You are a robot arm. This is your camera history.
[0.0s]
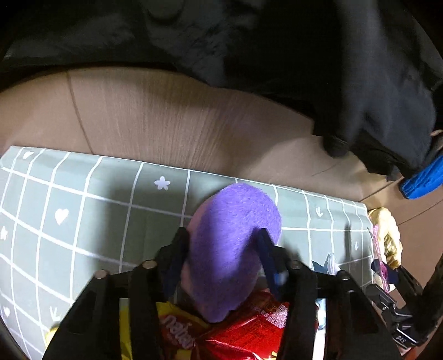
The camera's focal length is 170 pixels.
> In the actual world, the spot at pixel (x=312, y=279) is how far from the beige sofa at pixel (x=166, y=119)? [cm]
Approximately 12.5 centimetres
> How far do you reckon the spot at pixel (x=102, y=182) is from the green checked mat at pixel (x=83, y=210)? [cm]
Approximately 3.2 centimetres
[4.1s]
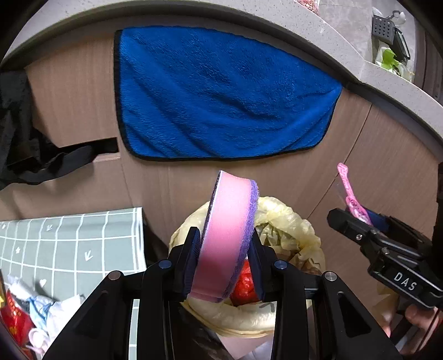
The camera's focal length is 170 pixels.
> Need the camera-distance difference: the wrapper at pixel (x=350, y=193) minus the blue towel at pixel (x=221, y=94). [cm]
Approximately -2.8 centimetres
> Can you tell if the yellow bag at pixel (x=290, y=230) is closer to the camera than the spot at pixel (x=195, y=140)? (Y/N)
N
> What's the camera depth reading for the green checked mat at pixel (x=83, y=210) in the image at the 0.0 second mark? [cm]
Approximately 11.1 centimetres
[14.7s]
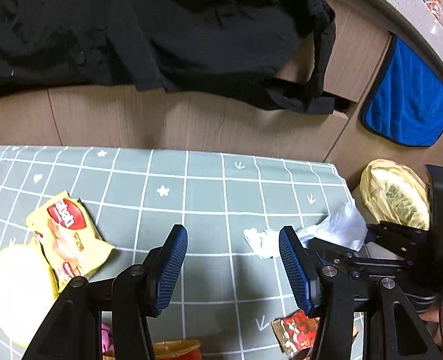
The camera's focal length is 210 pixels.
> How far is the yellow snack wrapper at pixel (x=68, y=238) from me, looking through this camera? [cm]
Approximately 15.5 centimetres
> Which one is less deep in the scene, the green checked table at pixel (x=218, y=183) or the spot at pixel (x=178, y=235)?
The spot at pixel (x=178, y=235)
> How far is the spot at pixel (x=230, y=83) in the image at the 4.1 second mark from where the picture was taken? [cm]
Approximately 16.9 centimetres
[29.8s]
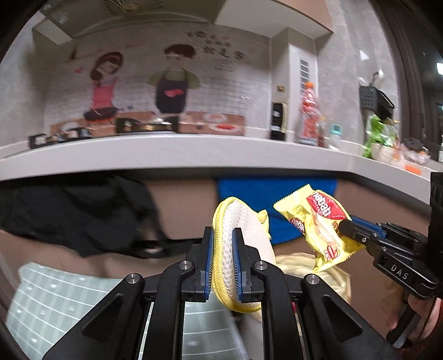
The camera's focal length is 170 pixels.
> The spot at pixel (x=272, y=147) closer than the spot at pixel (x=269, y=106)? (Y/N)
Y
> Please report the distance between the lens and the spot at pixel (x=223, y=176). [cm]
Approximately 32.3 centimetres
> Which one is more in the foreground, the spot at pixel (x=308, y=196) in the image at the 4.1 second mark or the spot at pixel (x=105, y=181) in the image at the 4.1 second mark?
The spot at pixel (x=105, y=181) in the image at the 4.1 second mark
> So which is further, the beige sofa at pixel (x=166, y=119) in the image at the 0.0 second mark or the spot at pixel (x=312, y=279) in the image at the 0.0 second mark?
The beige sofa at pixel (x=166, y=119) in the image at the 0.0 second mark
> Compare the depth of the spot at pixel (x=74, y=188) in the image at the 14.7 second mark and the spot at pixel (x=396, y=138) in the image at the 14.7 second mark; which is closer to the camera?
The spot at pixel (x=74, y=188) in the image at the 14.7 second mark
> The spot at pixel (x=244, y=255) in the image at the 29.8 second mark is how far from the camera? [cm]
Approximately 8.7 centimetres
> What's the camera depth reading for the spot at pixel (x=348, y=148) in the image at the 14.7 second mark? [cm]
Approximately 31.7 centimetres
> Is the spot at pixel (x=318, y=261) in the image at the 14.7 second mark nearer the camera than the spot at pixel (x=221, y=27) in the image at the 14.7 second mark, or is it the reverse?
The spot at pixel (x=318, y=261) in the image at the 14.7 second mark
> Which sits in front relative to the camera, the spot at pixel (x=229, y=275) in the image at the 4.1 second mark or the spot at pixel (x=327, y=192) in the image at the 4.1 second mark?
The spot at pixel (x=229, y=275) in the image at the 4.1 second mark
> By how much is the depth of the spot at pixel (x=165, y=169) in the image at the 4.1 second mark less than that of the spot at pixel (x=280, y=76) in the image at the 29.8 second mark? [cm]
50.5 centimetres
